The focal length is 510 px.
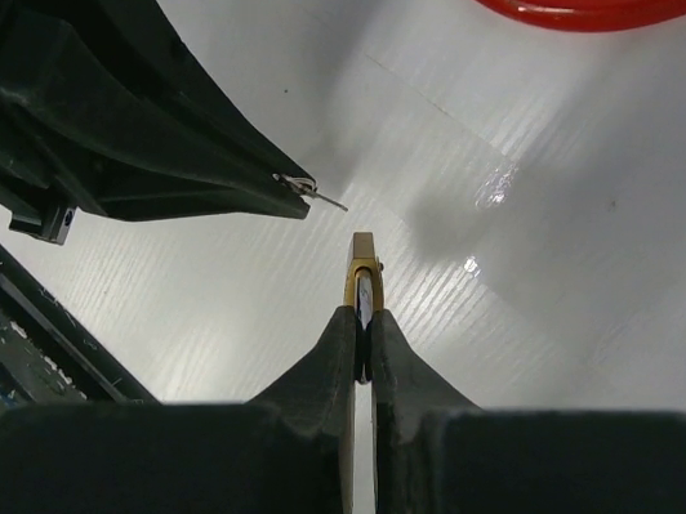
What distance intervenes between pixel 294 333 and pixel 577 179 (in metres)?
0.15

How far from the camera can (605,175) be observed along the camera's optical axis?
0.19 meters

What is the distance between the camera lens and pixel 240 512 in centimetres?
3.1

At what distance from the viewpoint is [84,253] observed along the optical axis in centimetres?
31.6

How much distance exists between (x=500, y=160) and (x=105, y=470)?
0.634 ft

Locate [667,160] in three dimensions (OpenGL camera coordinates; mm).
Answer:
(118, 35, -177)

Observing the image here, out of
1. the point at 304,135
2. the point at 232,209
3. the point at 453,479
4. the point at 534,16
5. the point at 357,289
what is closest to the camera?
the point at 453,479

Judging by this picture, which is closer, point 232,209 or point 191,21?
point 232,209

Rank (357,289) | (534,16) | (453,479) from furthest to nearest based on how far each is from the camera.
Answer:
(534,16) > (357,289) > (453,479)

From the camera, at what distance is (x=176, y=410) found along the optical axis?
3.5 cm

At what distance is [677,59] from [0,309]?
16.51 inches

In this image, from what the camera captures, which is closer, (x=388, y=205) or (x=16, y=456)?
(x=16, y=456)

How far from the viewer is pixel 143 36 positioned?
14.3 centimetres

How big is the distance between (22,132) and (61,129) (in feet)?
0.04

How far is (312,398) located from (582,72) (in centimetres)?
16.6

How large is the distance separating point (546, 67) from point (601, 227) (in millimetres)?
65

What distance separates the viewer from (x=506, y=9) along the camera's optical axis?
0.599 feet

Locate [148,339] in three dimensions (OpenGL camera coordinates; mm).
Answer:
(-116, -50, -308)

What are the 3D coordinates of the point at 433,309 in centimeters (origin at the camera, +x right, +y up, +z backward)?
(4.1, -2.4, -22.7)

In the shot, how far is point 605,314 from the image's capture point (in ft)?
0.64

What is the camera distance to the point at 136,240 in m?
0.29

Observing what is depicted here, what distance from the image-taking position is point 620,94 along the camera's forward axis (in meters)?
0.18

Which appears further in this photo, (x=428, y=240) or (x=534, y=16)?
(x=428, y=240)
